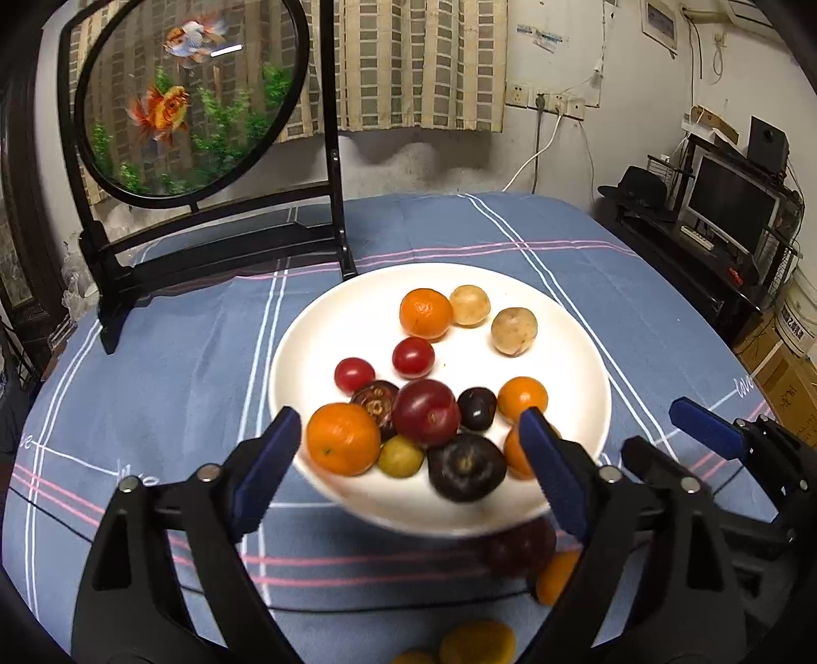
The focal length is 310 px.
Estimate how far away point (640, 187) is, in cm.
79.5
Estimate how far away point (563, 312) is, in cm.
26.0
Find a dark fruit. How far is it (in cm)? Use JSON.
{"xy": [466, 466], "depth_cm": 16.2}
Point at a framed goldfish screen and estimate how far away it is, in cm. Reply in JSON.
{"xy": [189, 102], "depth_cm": 20.2}
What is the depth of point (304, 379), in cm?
22.6
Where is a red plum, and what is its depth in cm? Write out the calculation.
Pixel: (427, 412)
Opposite edges: (412, 441), (441, 383)
Size in pixels = √((441 − 412)² + (441 − 383)²) = 65 px
Physical size ≈ 3.5 cm
Distance from the camera = focal length × physical size ÷ size in pixels = 310 × 3.5 ÷ 65 = 16.7 cm
